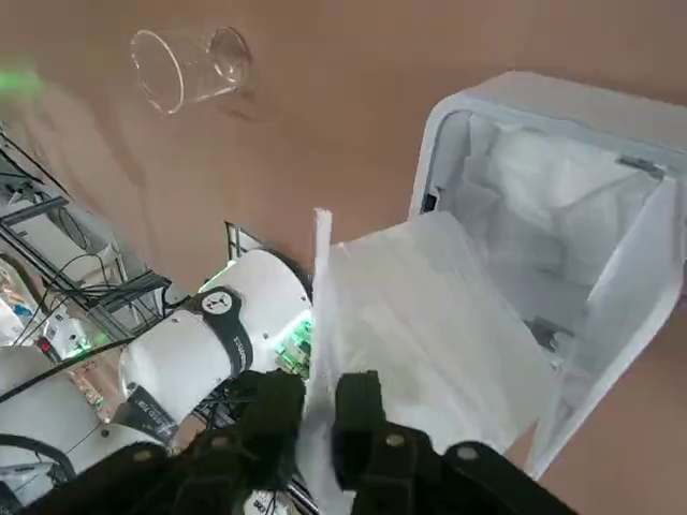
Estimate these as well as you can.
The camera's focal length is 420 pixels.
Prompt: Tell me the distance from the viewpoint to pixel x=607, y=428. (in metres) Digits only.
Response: 0.415

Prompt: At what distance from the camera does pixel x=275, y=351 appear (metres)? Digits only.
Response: 0.577

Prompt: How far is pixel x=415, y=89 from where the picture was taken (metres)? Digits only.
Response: 0.364

